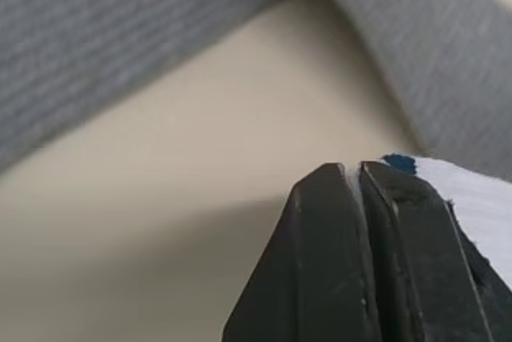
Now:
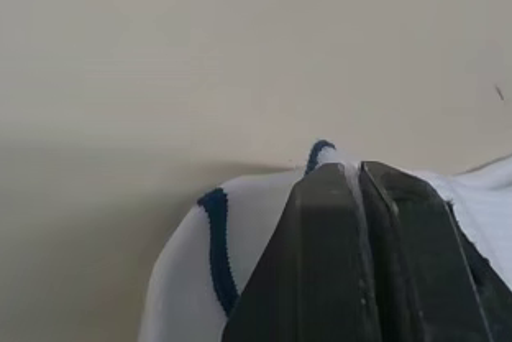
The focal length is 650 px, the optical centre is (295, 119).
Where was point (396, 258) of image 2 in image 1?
on the gripper
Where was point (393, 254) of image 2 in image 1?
on the gripper
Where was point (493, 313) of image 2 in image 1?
on the gripper
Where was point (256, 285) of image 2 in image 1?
on the gripper
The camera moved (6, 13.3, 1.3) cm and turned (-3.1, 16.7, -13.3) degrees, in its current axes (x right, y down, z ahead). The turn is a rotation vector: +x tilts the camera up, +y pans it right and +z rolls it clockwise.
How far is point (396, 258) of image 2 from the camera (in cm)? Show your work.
Same point in image 1: it moves with the camera, so can't triangulate
Depth by eye ≈ 6.8 cm
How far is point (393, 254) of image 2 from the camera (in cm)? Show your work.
Same point in image 1: it moves with the camera, so can't triangulate
Depth by eye ≈ 6.8 cm
